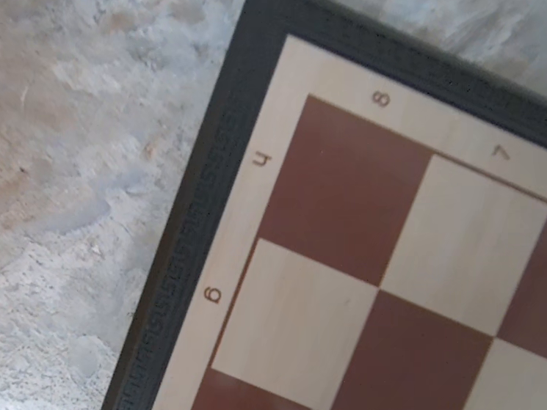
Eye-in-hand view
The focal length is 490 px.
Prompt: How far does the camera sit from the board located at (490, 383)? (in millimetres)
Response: 128 millimetres

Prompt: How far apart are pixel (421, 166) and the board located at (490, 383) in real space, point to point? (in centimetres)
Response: 5.2 centimetres

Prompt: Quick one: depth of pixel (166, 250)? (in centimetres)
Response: 11.7 centimetres

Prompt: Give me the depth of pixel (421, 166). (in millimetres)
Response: 130 millimetres

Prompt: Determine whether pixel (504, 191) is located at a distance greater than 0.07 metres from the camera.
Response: yes

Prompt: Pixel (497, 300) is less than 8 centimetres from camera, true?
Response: no

